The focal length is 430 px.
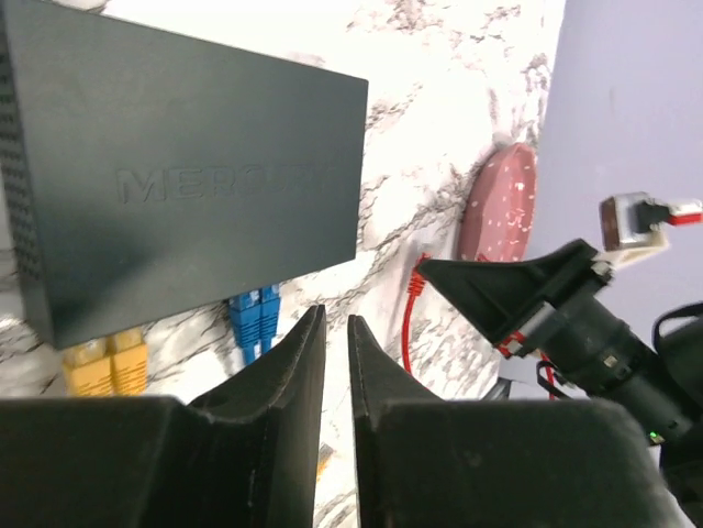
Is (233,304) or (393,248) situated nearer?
(233,304)

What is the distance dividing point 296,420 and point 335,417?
0.831 ft

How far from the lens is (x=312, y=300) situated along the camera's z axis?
0.272 meters

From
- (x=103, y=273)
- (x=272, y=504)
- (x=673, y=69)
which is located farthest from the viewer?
(x=673, y=69)

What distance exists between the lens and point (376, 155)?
291 millimetres

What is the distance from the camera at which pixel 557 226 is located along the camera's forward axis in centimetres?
65.1

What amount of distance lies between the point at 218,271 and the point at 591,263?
24.7 centimetres

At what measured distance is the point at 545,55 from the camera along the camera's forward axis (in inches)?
21.13

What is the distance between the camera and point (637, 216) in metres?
0.297

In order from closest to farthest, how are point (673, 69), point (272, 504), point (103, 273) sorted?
point (272, 504) < point (103, 273) < point (673, 69)

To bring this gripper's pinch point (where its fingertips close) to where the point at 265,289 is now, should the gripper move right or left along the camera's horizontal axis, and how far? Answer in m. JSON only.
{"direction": "left", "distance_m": 0.038}

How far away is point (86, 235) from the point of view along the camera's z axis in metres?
0.132

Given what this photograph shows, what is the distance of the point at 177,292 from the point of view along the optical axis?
16.2cm

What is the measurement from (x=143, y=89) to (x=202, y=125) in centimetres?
2.4

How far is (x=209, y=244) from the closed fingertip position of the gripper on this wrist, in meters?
0.061

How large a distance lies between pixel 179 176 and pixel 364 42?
159mm

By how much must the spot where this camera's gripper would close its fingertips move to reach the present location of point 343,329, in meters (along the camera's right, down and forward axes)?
(-0.002, 0.024, 0.159)

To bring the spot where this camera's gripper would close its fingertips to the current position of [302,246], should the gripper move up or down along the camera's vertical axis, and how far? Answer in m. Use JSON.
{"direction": "up", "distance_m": 0.030}

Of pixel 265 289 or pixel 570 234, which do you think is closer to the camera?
pixel 265 289

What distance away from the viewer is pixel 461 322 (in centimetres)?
51.2

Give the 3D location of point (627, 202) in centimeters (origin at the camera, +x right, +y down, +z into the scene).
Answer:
(19.4, -4.7, 30.2)

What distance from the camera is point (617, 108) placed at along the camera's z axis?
22.68 inches

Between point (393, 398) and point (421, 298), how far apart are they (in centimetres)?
33.4

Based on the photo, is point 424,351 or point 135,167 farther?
point 424,351

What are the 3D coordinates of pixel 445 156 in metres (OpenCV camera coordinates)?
(0.080, -0.099, 0.377)

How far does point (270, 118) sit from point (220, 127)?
0.026 m

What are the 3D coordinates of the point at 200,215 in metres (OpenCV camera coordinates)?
(-0.058, -0.021, 0.163)
